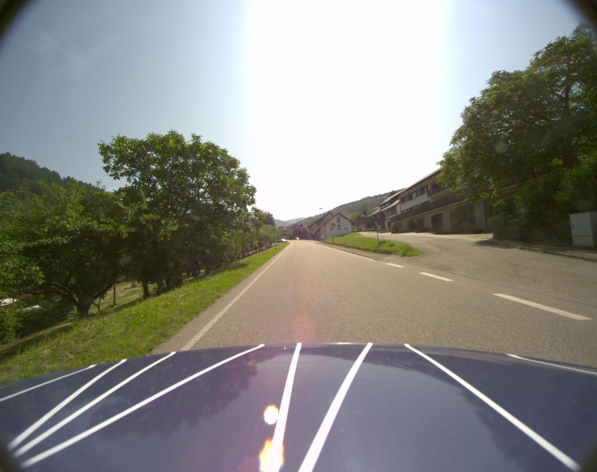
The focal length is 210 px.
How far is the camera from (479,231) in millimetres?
23521

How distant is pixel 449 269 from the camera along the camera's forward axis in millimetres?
8731

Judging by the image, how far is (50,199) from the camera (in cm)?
608

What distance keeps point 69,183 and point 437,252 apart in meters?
17.1

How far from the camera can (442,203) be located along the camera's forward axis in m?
28.9

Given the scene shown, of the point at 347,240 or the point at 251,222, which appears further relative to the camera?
the point at 347,240

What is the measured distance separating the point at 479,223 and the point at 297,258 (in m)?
22.5

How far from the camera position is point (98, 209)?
7.37 metres

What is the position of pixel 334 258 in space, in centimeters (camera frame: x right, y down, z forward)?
(266, 152, 1625)

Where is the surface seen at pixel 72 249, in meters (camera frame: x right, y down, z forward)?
(-6.39, 0.31, 5.90)

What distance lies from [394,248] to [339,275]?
26.2 feet

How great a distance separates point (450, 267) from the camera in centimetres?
895

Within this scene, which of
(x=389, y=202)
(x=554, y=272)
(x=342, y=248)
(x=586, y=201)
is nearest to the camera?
(x=554, y=272)

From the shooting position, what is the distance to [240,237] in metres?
14.3

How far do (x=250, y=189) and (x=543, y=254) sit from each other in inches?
573

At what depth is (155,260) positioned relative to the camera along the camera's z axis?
10.2m

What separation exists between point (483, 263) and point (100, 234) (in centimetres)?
1427

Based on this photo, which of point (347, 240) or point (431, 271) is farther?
point (347, 240)

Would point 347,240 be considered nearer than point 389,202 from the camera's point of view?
Yes

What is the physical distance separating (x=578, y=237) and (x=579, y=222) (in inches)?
24.4

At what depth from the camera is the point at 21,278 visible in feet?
13.9

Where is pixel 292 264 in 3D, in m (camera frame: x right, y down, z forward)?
(-0.44, 1.63, 13.05)

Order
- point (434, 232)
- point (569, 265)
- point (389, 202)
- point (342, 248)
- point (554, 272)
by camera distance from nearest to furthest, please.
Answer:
point (554, 272)
point (569, 265)
point (342, 248)
point (434, 232)
point (389, 202)
